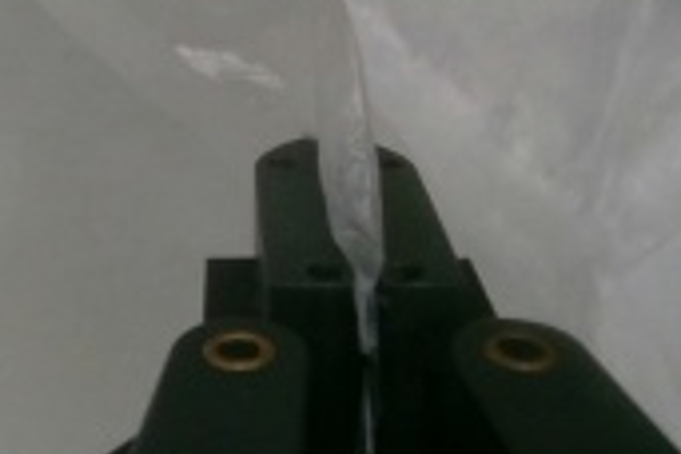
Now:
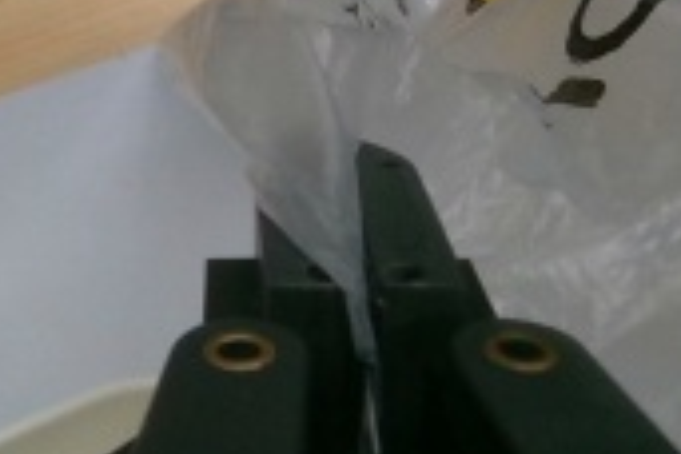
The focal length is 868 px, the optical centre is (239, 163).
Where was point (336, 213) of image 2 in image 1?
moved
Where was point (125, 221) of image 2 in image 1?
out of view
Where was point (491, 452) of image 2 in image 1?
on the gripper
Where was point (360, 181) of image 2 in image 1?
moved
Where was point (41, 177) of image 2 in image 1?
out of view
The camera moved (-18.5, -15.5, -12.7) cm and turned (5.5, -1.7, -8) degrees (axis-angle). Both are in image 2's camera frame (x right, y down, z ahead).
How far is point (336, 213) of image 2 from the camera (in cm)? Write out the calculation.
In image 1: it moved, so can't triangulate
Depth by eye ≈ 10.3 cm
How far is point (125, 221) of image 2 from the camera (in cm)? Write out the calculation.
In image 1: out of view, so can't triangulate
Depth by eye ≈ 34.8 cm
